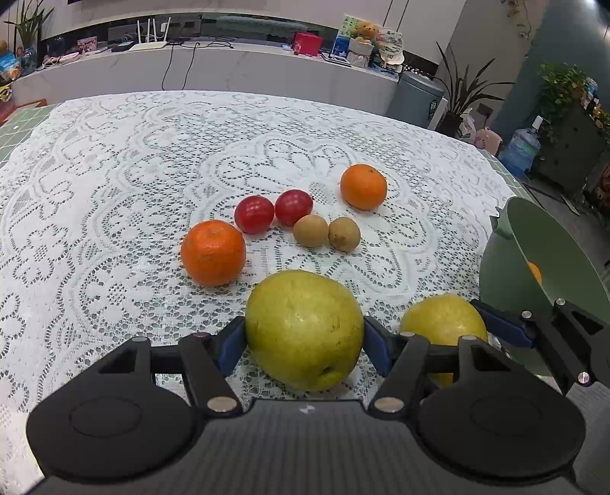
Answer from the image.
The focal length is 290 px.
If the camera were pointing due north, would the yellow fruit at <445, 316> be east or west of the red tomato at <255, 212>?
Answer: east
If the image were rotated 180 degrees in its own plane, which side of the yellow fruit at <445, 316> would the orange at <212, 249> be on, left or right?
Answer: right
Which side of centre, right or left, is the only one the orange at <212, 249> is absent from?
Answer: right
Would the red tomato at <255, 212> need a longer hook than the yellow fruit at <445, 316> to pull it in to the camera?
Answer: yes
